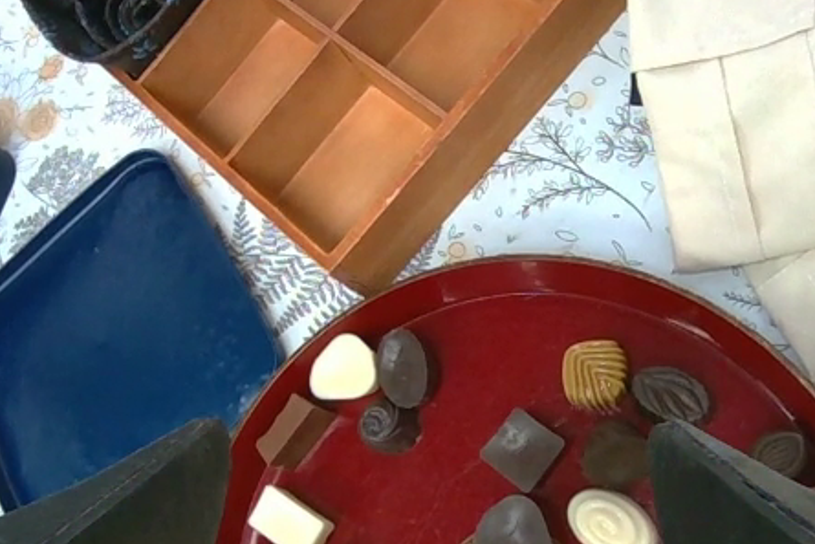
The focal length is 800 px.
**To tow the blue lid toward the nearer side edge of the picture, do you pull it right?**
No.

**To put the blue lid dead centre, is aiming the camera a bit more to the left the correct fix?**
Yes.

